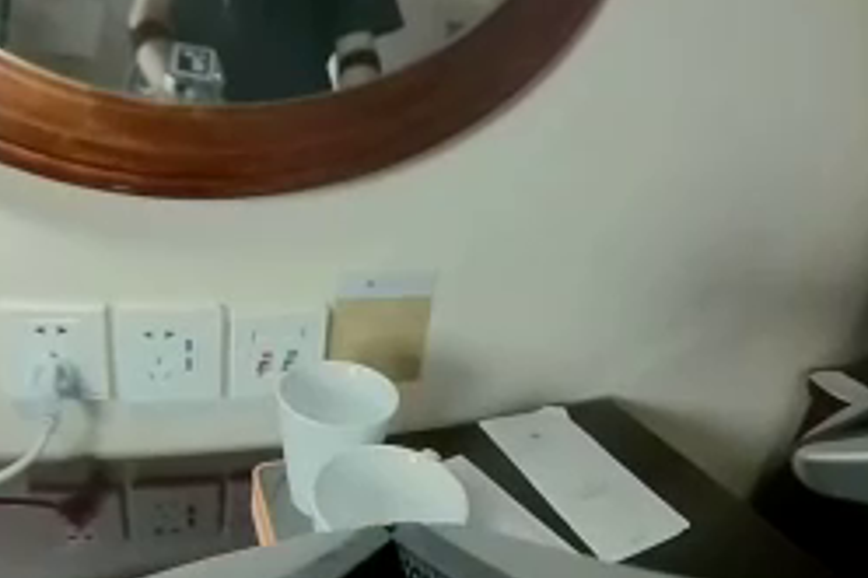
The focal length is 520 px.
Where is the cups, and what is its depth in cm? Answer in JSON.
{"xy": [393, 488], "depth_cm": 29.7}
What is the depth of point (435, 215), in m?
0.49
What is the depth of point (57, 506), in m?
0.36
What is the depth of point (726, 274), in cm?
70.3
